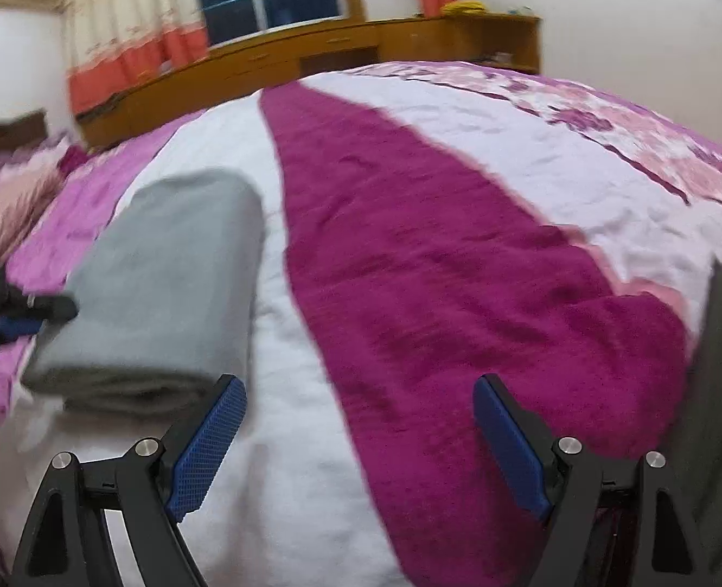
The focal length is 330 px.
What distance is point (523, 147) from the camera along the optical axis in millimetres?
306

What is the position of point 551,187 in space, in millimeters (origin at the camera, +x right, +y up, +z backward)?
(161, 89, -240)

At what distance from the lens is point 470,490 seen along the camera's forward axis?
105 mm

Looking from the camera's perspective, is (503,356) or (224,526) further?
(503,356)

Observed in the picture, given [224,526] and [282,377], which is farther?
[282,377]

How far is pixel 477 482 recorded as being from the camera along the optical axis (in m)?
0.106

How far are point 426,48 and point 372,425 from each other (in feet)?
8.187

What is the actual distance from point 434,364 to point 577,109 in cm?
53.9

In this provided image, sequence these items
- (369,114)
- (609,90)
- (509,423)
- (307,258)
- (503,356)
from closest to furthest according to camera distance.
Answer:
(509,423) → (503,356) → (307,258) → (369,114) → (609,90)

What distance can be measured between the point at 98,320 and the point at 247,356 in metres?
0.091

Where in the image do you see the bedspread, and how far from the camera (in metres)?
(415, 271), 0.192 metres

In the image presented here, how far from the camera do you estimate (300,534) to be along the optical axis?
0.100 m

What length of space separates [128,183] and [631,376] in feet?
2.542

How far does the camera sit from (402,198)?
0.255 meters

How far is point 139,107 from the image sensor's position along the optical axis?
1672 millimetres

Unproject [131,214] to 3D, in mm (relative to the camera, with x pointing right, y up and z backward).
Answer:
(-181, 61, -213)

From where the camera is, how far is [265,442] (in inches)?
4.93

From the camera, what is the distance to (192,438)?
7.3cm
